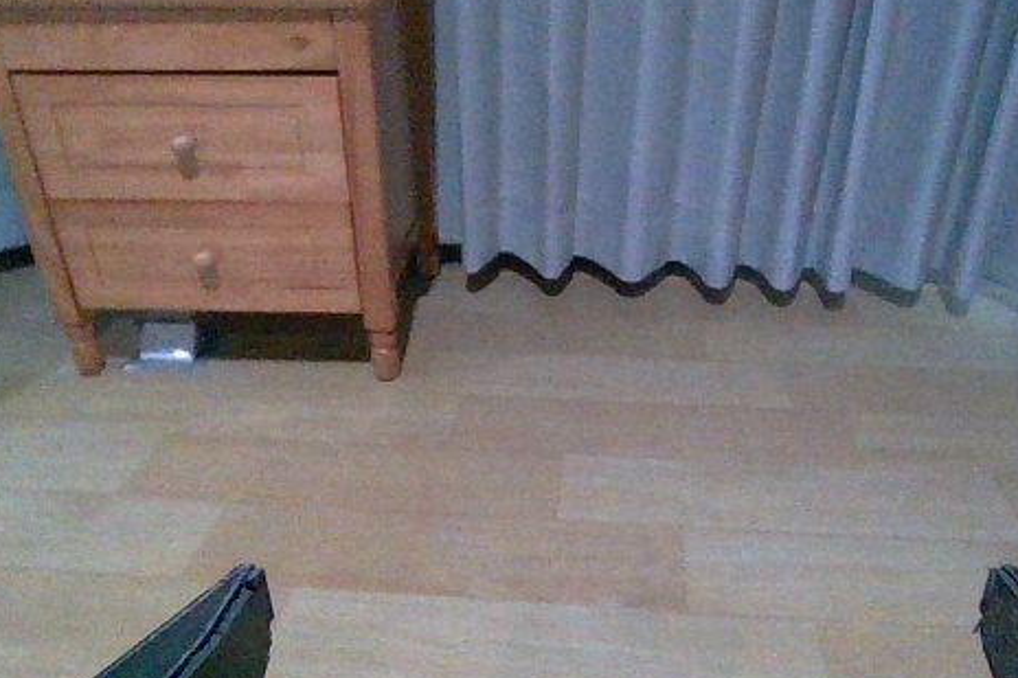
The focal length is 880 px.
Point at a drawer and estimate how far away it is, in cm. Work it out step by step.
Position in the image: (277, 152)
Opposite edges: (29, 138), (341, 138)
Size in pixels = 341 - 29 = 312 px
True size ~ 35.3 cm
Distance from the camera = focal length * true size / size in pixels = 880 * 35.3 / 312 = 99.6 cm
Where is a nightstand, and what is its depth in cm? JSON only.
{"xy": [213, 128], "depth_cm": 96.7}
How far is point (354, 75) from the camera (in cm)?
94.7
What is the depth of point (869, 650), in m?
0.81
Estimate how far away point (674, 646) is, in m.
0.81
